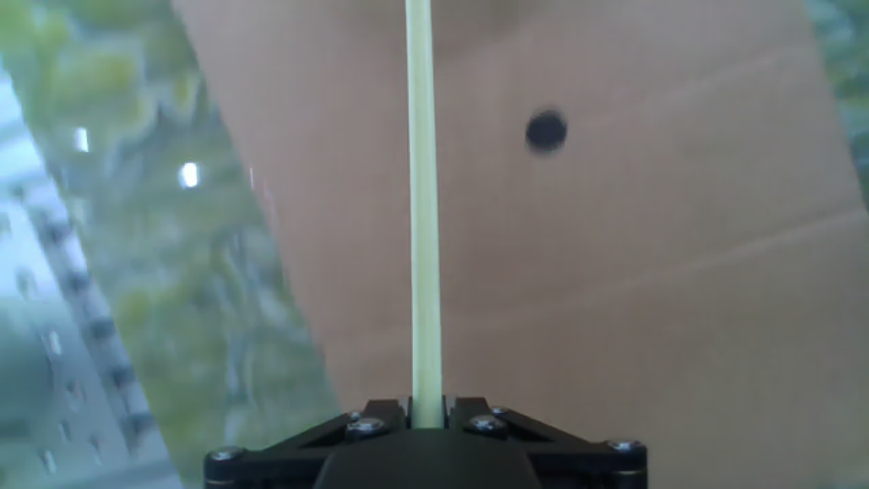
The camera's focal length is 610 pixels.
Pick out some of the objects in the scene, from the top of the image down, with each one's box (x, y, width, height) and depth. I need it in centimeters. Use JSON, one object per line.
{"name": "brown cardboard sheet", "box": [179, 0, 690, 488], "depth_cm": 39.4}
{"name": "perforated metal plate", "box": [0, 75, 181, 414], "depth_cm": 45.7}
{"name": "black round object", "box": [525, 110, 43, 43], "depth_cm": 39.1}

